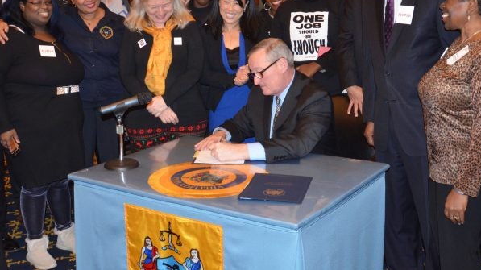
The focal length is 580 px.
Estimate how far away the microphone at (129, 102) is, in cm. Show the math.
Edge pixels: (99, 112), (153, 95)
True span parallel to the image plane ≈ 26.6 cm
Span in pixels = sqrt((153 - 99)^2 + (112 - 95)^2) = 57 px
Distance = focal length * true span / span in pixels = 580 * 26.6 / 57 = 270.7 cm
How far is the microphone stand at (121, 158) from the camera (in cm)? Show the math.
Edge pixels: (115, 114), (132, 169)
True span parallel to the image plane ≈ 27.0 cm
Span in pixels = sqrt((132 - 115)^2 + (169 - 114)^2) = 58 px
Distance = focal length * true span / span in pixels = 580 * 27.0 / 58 = 270.0 cm
